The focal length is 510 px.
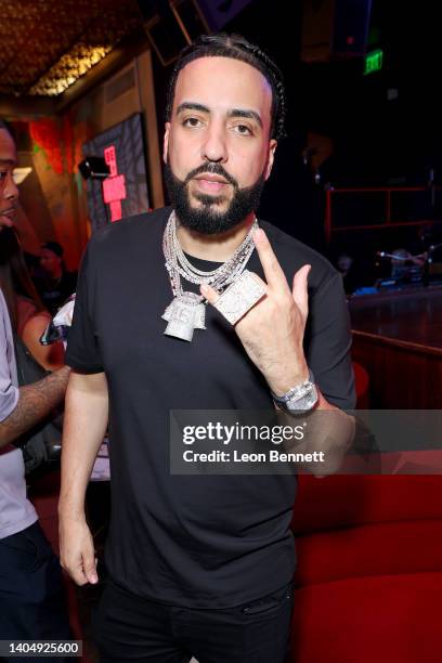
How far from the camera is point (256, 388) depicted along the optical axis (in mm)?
1122

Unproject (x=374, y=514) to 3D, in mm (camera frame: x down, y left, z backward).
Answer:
(692, -581, -1938)

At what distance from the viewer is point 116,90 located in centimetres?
765

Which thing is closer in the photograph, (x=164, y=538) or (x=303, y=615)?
(x=164, y=538)

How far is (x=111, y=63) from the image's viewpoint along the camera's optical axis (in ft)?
25.0

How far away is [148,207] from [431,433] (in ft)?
15.1

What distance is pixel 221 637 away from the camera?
3.79 ft

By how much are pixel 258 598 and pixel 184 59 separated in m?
1.27

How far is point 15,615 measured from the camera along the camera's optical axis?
1461 millimetres

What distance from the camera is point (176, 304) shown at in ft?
3.69

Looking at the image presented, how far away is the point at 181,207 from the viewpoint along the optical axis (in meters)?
1.17

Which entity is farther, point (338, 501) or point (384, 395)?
point (384, 395)

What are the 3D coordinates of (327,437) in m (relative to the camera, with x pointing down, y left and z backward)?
(0.22, -0.23, -1.08)

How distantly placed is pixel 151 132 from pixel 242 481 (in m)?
6.47

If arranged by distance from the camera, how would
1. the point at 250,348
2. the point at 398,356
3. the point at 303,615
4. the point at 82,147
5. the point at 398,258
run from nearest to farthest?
1. the point at 250,348
2. the point at 303,615
3. the point at 398,356
4. the point at 398,258
5. the point at 82,147

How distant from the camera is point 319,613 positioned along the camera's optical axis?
1.77 m

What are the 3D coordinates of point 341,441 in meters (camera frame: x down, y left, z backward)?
(0.24, -0.26, -1.11)

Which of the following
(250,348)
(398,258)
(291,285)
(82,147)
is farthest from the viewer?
(82,147)

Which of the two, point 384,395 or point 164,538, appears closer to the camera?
point 164,538

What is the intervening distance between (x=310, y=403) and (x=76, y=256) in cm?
980

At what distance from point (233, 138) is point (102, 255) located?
0.42 m

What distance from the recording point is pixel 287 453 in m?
1.13

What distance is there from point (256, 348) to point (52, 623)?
1141 millimetres
